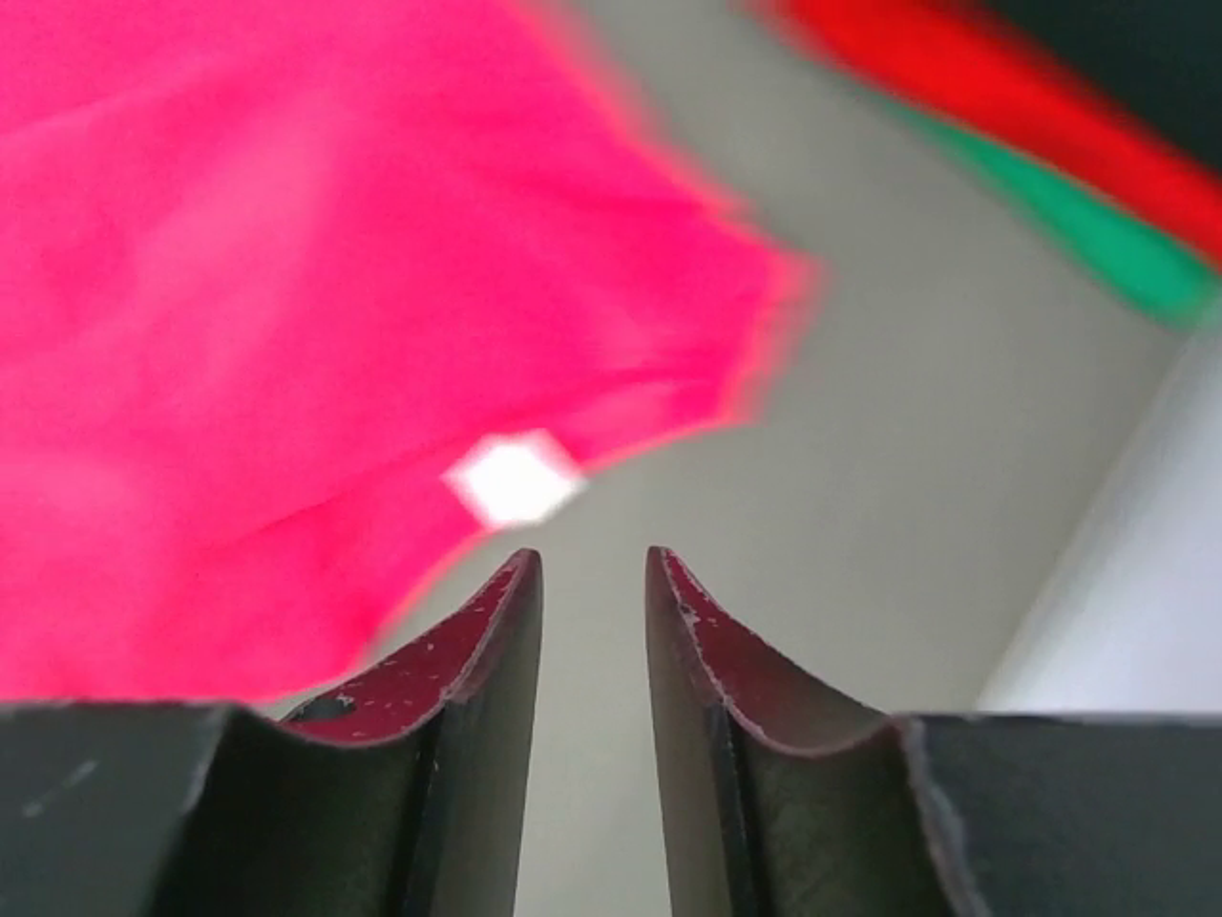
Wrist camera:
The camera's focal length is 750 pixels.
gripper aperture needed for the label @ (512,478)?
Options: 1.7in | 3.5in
1.7in

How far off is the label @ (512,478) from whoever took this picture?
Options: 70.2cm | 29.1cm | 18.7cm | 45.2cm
29.1cm

